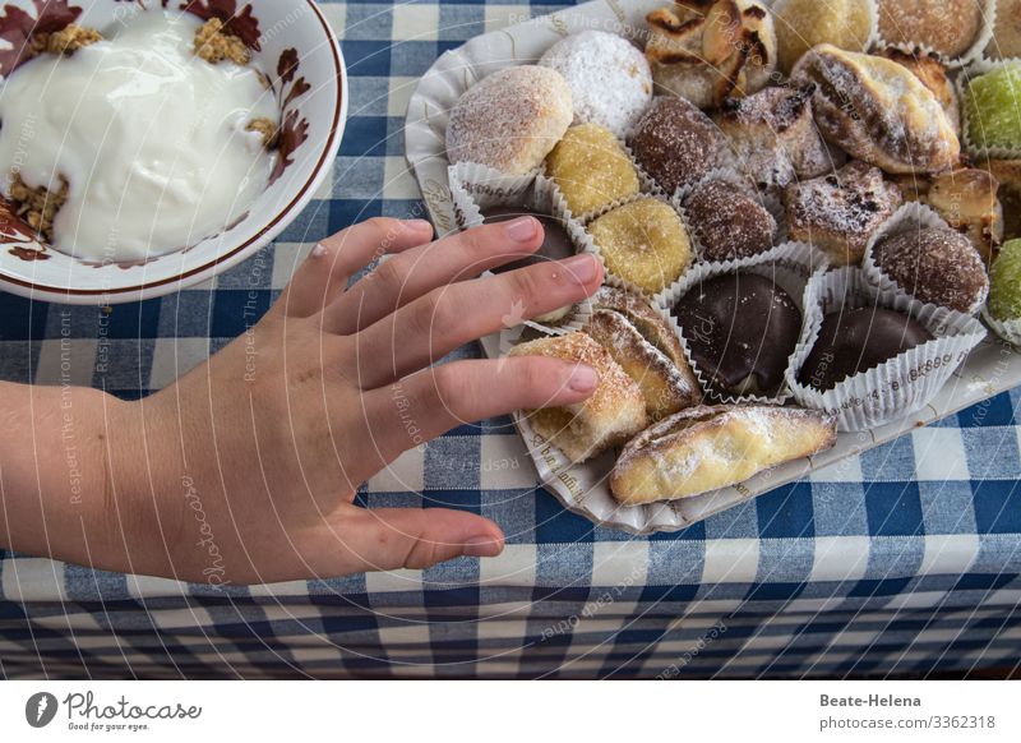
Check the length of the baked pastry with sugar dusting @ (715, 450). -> 5.7 cm
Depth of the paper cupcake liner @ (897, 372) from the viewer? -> 28.7 cm
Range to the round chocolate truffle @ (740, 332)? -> 29.7 cm
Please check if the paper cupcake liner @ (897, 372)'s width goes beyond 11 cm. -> No
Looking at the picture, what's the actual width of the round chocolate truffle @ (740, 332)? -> 3.4 cm
